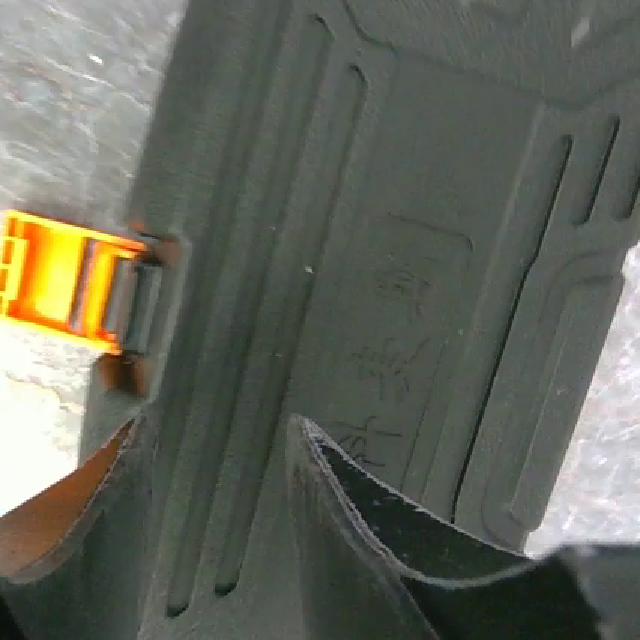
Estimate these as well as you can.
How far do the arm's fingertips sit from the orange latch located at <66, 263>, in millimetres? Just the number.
93
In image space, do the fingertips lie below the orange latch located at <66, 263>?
yes
